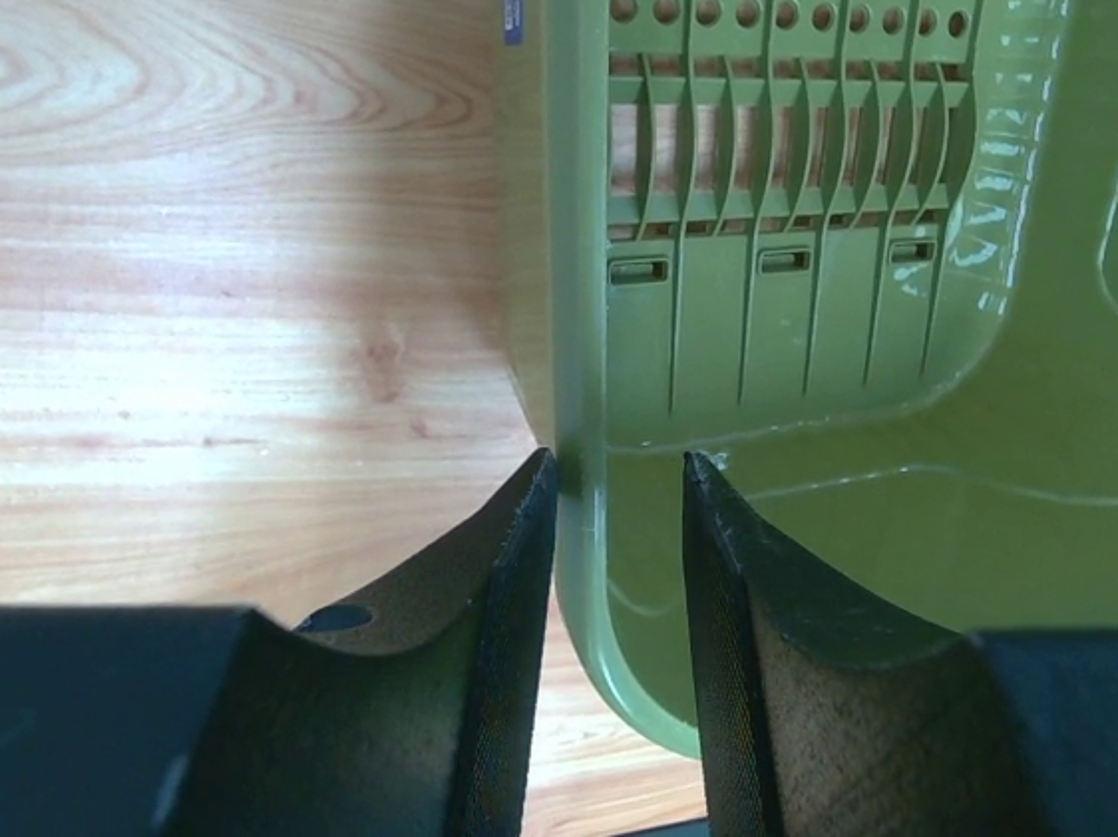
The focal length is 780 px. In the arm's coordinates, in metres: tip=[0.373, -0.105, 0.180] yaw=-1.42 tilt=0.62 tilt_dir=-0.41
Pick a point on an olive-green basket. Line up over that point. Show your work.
Olive-green basket: at (930, 458)
Spot straight below the gripper: (467, 278)
Offset right in the image ≈ 0.178 m
Offset up in the image ≈ -0.078 m
Image right, in the arm's axes = (cos(yaw), sin(yaw)) = (cos(-1.42), sin(-1.42)) = (0.150, -0.989)
Image up, in the arm's axes = (-sin(yaw), cos(yaw)) = (0.989, 0.150)
Move = offset right × image right + offset up × image up = 0.178 × (0.150, -0.989) + (-0.078) × (0.989, 0.150) = (-0.050, -0.188) m
New position = tip + move = (0.373, -0.105) + (-0.050, -0.188) = (0.323, -0.293) m
Length of the move = √((-0.050)² + (-0.188)²) = 0.195 m
Lined up before the move (within 0.02 m)? 0.195 ≥ 0.02, so no
